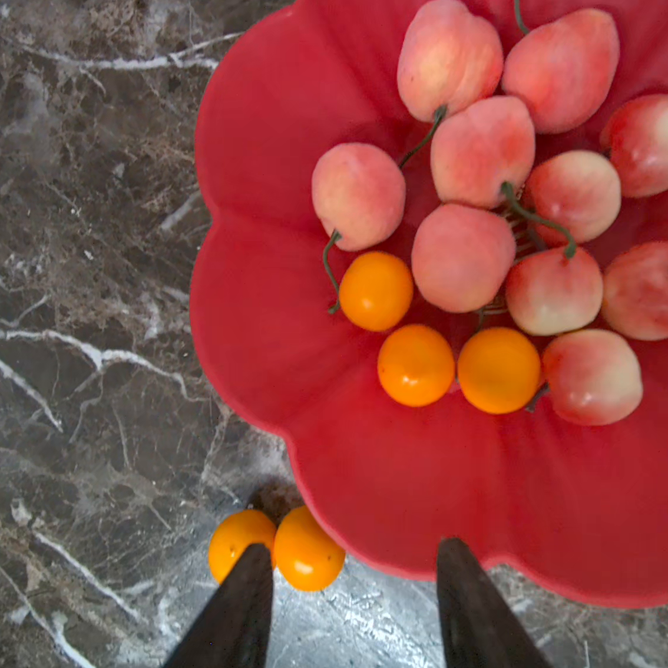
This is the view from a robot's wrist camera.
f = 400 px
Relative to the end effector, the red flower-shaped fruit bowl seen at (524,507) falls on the right.
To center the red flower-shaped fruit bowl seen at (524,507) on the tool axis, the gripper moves 6.3 centimetres to the right and 3.2 centimetres down.
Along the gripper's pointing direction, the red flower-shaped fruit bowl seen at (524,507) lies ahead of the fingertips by 4.5 centimetres.
